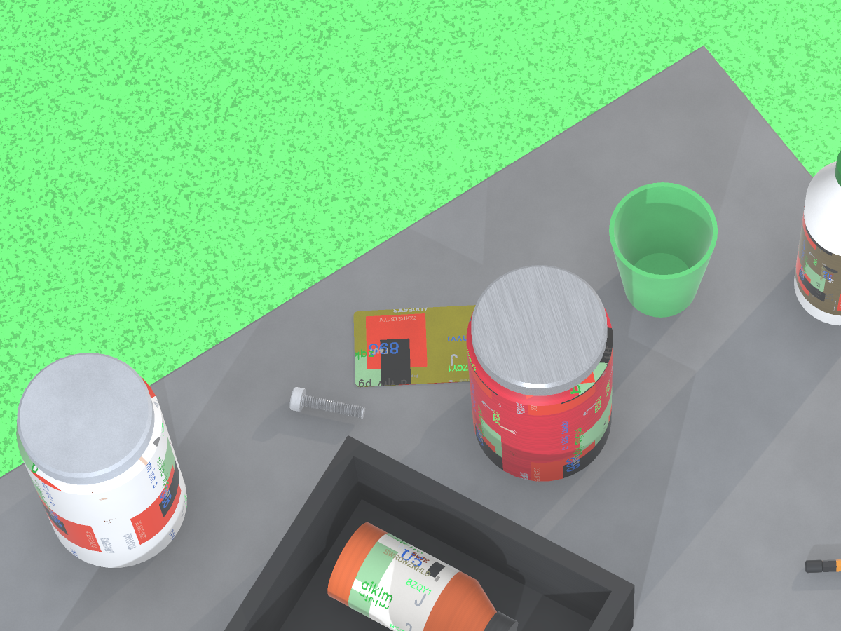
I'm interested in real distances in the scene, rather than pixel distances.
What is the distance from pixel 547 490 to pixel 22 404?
344mm

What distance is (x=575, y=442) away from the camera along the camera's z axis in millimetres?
1863

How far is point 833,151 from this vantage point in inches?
117.16

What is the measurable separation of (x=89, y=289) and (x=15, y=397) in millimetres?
132

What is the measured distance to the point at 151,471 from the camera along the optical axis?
180.4cm

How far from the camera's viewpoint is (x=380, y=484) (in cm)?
186.6

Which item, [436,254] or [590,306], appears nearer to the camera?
[590,306]

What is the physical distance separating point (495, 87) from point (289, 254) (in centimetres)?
27.4

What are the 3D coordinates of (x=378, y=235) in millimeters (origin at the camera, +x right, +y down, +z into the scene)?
(-42, -79, 2962)

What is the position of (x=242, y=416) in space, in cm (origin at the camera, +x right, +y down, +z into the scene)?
(-11.5, 6.5, 194.4)

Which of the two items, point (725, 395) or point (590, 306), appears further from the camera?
point (725, 395)

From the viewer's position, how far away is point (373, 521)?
1.905 meters

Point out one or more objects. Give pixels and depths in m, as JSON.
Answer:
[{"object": "bolt", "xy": [322, 404], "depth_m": 1.933}]

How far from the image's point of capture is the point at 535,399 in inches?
70.78

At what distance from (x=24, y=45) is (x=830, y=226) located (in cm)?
141.1

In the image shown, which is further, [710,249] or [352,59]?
[352,59]

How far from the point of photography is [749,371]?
1939 mm

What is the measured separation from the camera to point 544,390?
178.7cm
